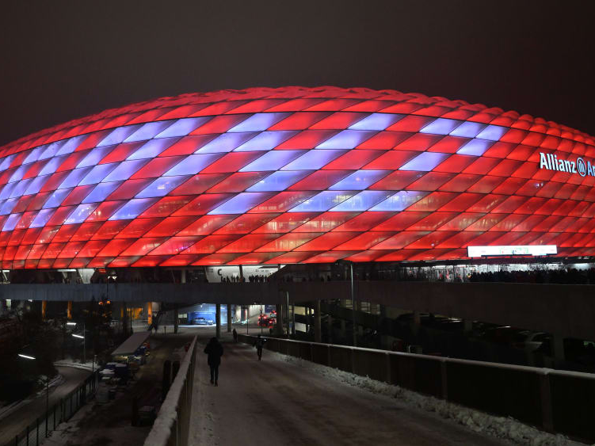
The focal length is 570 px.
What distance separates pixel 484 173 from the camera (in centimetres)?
5383

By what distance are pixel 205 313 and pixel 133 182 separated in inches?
1100

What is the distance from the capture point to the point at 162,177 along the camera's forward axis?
51.3 meters

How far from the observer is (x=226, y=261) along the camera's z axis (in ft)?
173

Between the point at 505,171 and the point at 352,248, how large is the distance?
1656cm

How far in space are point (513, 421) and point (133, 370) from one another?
31.8 meters

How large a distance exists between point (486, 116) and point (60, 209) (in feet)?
140

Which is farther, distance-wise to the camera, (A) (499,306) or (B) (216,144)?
(B) (216,144)

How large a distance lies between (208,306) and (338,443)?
68.5 m

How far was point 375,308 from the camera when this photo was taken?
44224 millimetres

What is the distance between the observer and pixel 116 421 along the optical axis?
83.5 feet

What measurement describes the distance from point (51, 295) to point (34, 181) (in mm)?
12571

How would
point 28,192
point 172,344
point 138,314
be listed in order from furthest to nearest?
point 138,314 > point 28,192 > point 172,344

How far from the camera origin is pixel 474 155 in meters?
53.5

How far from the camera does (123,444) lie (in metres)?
21.6

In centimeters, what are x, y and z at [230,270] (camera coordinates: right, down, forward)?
(-651, 459, 5504)

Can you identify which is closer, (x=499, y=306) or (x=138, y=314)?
(x=499, y=306)

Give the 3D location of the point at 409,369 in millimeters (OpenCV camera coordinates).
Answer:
(2376, 3119, 12207)

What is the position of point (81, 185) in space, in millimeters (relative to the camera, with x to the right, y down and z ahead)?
(-20873, -3594, 54715)

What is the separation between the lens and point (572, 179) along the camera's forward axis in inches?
2369

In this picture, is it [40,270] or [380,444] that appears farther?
[40,270]

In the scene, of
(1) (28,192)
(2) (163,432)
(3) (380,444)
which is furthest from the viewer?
(1) (28,192)

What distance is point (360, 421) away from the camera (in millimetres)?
9852
